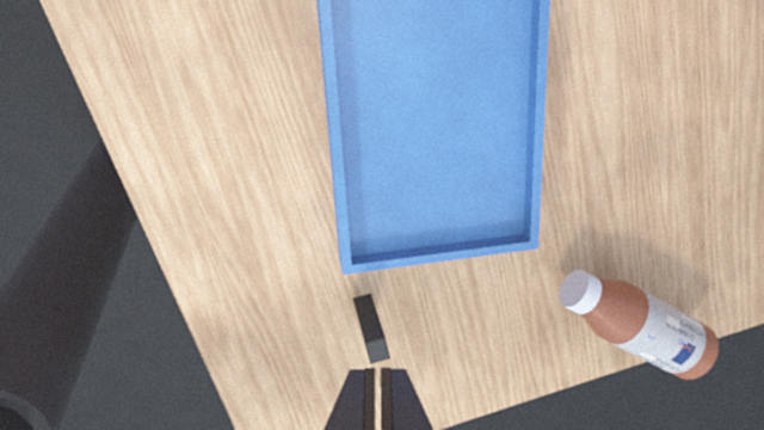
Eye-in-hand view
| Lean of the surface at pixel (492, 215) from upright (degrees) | 90 |
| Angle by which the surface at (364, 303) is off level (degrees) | 90 |
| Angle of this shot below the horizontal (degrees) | 64 |
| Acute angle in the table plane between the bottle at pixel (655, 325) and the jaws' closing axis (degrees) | 32 |
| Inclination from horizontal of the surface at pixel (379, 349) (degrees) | 0 |
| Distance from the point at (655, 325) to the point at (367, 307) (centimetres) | 21.5 |
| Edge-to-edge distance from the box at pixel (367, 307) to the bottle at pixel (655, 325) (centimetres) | 13.7 |
